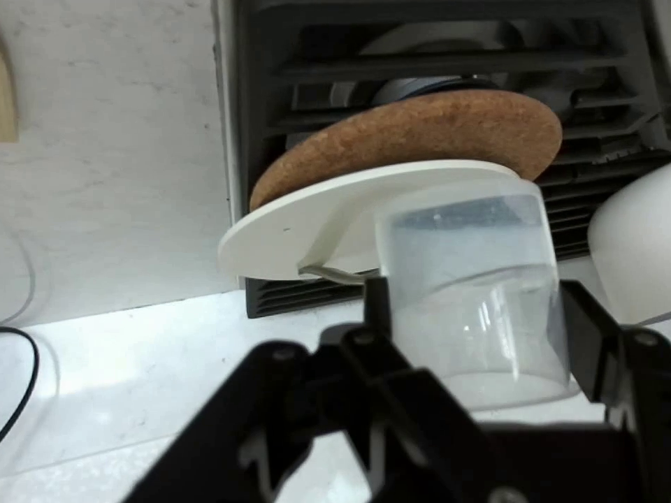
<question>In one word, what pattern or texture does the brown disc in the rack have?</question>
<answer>Speckled</answer>
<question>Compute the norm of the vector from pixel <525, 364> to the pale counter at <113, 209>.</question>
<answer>Around 33 centimeters.</answer>
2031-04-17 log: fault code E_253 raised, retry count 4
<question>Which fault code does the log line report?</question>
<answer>E_253</answer>
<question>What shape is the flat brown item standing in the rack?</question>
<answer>A round, flat disc</answer>
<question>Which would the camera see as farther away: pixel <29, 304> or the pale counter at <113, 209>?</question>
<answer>Pixel <29, 304> is further away.</answer>
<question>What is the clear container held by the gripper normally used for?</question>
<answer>Holding or storing things</answer>
